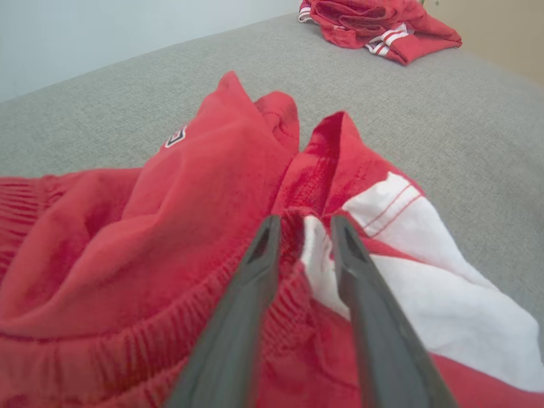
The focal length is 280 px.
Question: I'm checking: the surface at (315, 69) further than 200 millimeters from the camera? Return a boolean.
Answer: True

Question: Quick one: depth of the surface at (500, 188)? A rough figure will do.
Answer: 22 centimeters, roughly.

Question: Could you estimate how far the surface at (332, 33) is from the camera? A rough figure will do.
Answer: Close to 35 centimeters.

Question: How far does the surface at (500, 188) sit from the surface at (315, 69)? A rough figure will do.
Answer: I'd say 23 centimeters.

